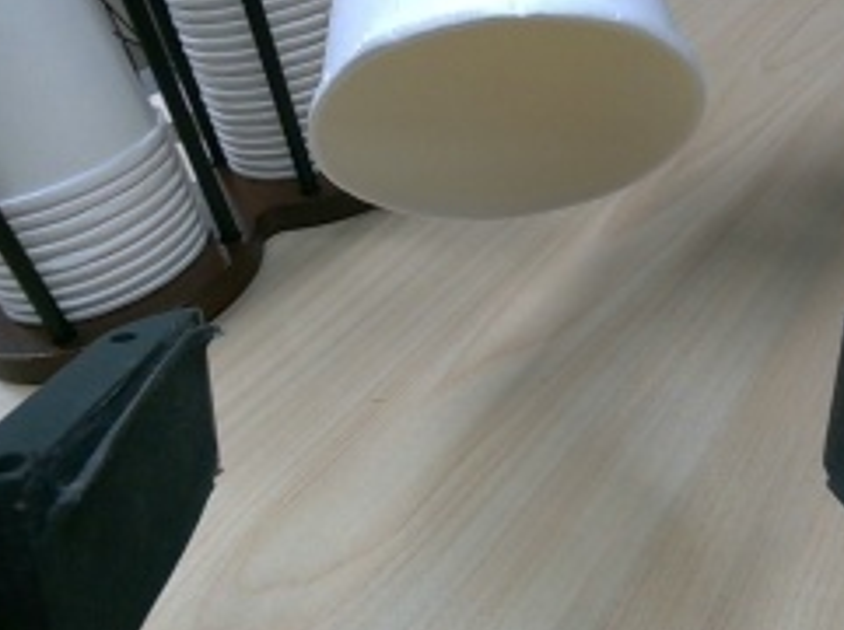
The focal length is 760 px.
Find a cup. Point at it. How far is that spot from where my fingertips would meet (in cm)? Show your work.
Where the fingertips would meet: pixel (526, 341), depth ≈ 11.4 cm
Cup: pixel (509, 92), depth ≈ 14.1 cm
Forward = object depth − fingertip depth = 14.1 − 11.4 = 2.7 cm
Right of the fingertips ≈ -0.1 cm
Down from the fingertips ≈ -4.4 cm
Distance = √(forward² + right² + down²) = √(2.7² + (-0.1)² + (-4.4)²) = 5.2 cm
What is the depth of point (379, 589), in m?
0.160
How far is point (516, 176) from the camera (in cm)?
16.7
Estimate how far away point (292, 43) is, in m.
0.273
